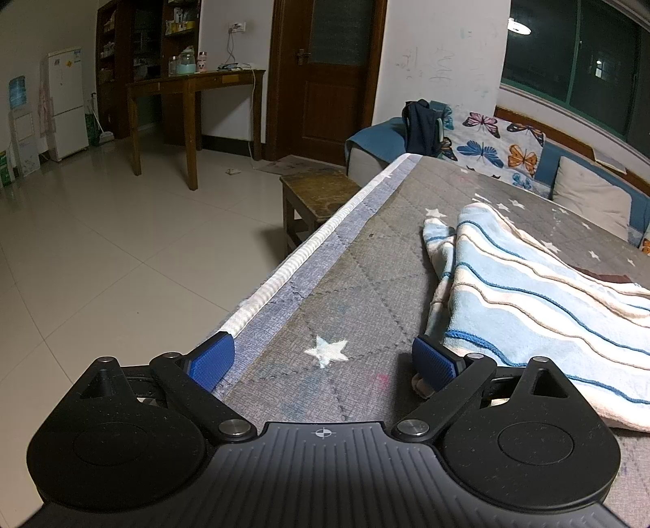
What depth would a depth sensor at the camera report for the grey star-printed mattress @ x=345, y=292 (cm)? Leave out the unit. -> 19.8
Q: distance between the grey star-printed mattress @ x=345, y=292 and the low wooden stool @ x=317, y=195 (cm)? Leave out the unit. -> 79.5
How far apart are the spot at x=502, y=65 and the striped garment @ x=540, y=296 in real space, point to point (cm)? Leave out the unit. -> 189.9
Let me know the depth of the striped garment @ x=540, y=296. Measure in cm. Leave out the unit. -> 17.4
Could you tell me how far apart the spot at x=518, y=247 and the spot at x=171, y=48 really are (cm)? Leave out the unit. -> 336.4
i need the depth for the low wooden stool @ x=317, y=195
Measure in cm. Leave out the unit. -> 95.2
